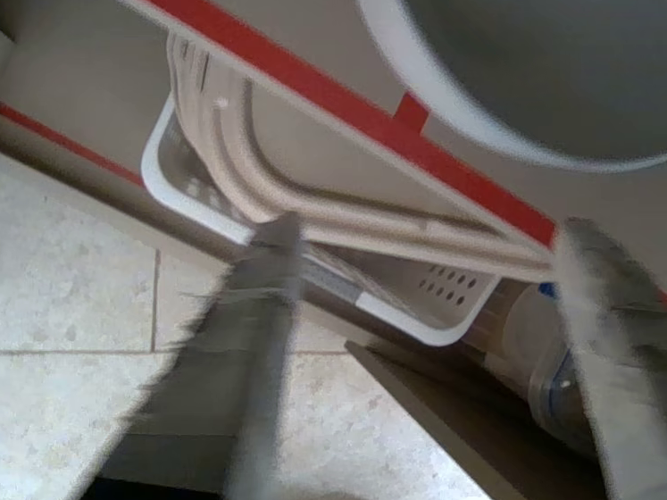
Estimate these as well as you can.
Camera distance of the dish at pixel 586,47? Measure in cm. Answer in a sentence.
The distance from the camera to the dish at pixel 586,47 is 15.6 centimeters.
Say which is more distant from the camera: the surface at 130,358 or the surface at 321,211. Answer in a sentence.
Comparing the surface at 321,211 and the surface at 130,358, the more distant object is the surface at 130,358.
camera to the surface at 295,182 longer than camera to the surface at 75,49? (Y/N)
N.
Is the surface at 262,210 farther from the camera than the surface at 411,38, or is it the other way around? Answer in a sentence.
Ranking the surface at 262,210 and the surface at 411,38 by depth, the farther comes out as the surface at 262,210.
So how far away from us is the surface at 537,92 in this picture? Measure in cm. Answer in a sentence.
The estimated depth of the surface at 537,92 from the camera is 15.0 centimeters.
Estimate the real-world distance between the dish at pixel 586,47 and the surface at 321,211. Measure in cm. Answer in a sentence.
Going straight from the dish at pixel 586,47 to the surface at 321,211 covers 14.3 centimeters.
